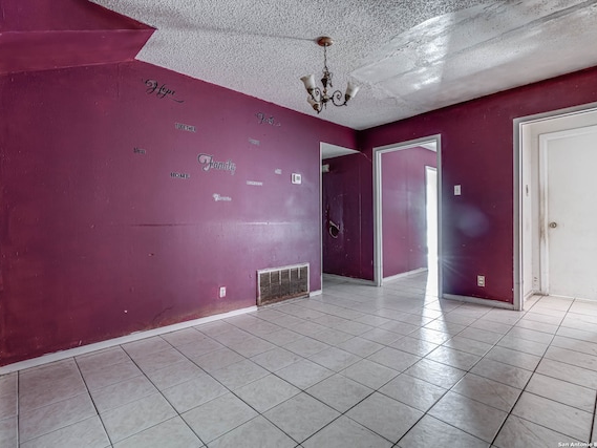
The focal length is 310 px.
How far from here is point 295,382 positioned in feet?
6.83

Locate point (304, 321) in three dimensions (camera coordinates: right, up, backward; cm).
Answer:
(8, -106, -333)

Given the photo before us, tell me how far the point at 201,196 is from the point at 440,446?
9.60 ft

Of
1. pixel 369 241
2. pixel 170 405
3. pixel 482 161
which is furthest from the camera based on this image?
pixel 369 241

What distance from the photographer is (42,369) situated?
7.85 feet

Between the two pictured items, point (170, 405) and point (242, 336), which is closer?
point (170, 405)

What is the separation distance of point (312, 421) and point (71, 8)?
310cm

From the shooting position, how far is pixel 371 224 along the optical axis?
513 centimetres

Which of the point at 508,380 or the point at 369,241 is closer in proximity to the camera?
the point at 508,380

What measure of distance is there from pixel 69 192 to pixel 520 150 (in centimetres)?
466

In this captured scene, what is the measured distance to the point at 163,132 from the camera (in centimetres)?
312

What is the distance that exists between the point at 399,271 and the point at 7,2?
5.65 metres

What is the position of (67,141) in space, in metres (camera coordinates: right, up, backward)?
(-1.87, 0.68, -2.60)

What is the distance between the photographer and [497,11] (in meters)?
2.20

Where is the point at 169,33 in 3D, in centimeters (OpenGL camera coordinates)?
(-104, 156, -256)

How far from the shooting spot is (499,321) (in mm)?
3184

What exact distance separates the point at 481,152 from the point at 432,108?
3.04ft

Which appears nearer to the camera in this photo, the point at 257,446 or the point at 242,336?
the point at 257,446

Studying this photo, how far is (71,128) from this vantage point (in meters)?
2.62

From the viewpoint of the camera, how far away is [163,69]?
3.13 m

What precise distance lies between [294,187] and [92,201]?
2338 mm

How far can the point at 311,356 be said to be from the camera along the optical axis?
2.47 m

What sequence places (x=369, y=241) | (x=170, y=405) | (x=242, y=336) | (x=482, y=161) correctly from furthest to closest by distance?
1. (x=369, y=241)
2. (x=482, y=161)
3. (x=242, y=336)
4. (x=170, y=405)
